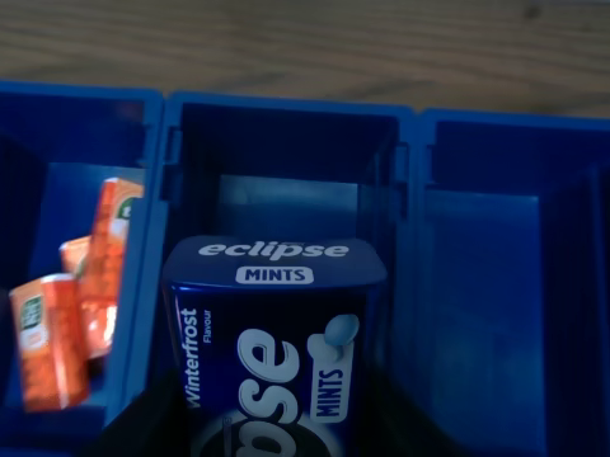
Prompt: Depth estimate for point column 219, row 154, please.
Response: 8.3 inches

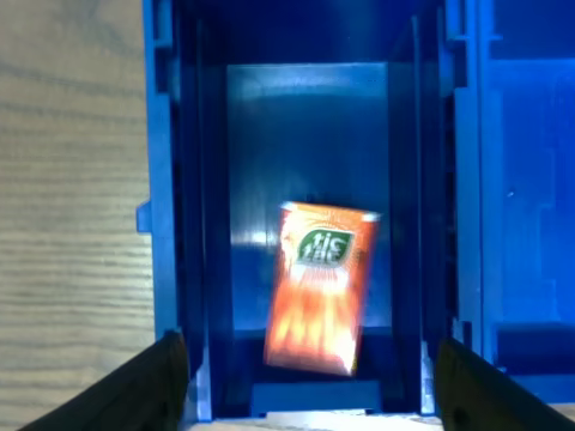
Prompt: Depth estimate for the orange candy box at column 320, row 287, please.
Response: 6.4 inches

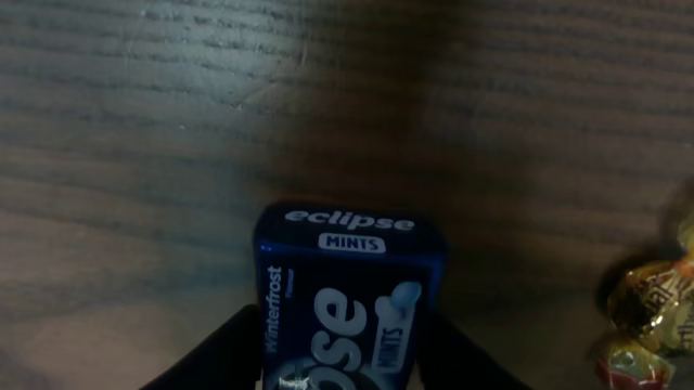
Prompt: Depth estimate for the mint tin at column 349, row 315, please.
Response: 2.8 inches

